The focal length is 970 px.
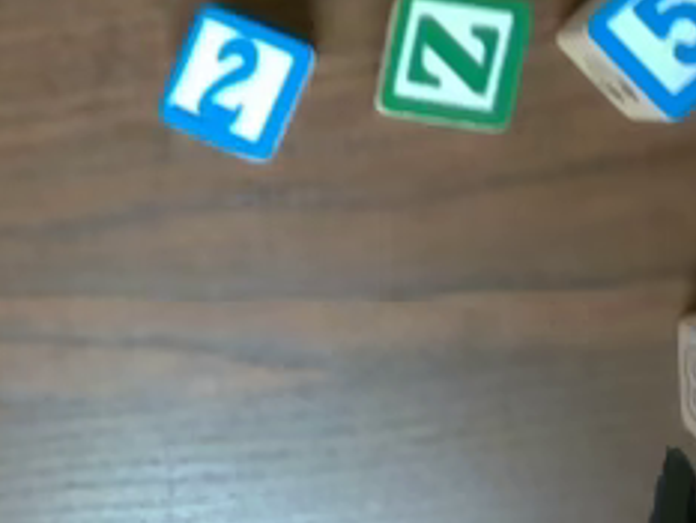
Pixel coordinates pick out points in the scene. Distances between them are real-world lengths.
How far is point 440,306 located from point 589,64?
7.2 cm

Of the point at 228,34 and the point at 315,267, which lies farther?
the point at 315,267

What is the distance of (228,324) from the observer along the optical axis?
0.899 ft

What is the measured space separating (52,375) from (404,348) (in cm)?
10.1

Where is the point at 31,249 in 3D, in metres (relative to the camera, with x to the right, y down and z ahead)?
(-0.091, -0.003, 0.269)

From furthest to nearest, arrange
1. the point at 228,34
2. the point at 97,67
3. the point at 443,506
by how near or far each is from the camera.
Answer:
the point at 443,506
the point at 97,67
the point at 228,34

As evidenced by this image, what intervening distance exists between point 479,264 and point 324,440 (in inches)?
2.56

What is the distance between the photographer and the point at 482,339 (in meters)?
0.276

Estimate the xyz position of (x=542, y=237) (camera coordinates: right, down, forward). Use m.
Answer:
(0.049, -0.006, 0.273)

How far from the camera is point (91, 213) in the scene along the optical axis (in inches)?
10.55

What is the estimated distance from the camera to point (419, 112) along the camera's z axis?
9.31 inches

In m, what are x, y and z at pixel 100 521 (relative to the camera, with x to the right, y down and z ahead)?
(-0.074, 0.078, 0.282)

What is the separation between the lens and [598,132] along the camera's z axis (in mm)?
269

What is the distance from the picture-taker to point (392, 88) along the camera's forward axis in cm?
23.6

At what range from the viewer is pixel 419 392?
0.278 metres

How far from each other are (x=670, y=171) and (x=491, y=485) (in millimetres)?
95

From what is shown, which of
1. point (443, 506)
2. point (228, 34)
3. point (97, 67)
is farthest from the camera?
point (443, 506)

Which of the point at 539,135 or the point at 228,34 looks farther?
the point at 539,135

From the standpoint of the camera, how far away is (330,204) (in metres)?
0.270

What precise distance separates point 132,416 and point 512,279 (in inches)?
4.41

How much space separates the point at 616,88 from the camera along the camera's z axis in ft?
0.827

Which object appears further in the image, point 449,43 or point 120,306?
point 120,306

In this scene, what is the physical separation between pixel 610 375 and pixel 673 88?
0.081 m
